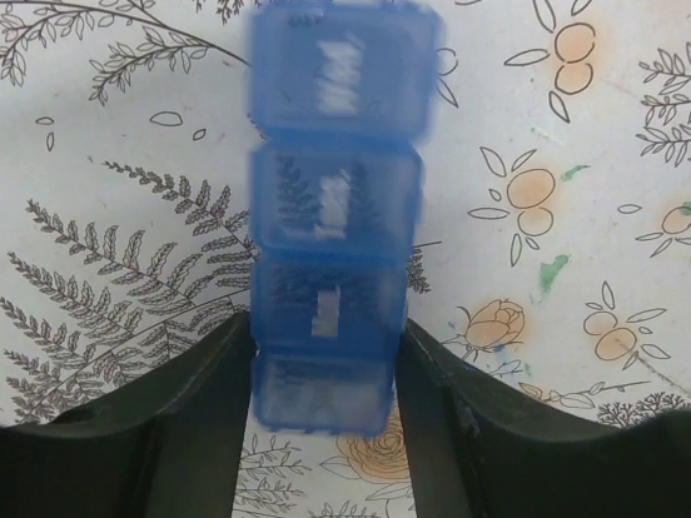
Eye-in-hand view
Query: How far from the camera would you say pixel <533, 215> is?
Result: 13.9 centimeters
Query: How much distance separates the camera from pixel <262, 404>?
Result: 13.9 centimeters
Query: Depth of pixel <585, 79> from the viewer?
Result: 12.4 centimeters
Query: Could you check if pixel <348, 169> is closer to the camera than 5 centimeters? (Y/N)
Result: N
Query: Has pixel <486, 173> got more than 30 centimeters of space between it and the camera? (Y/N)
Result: N
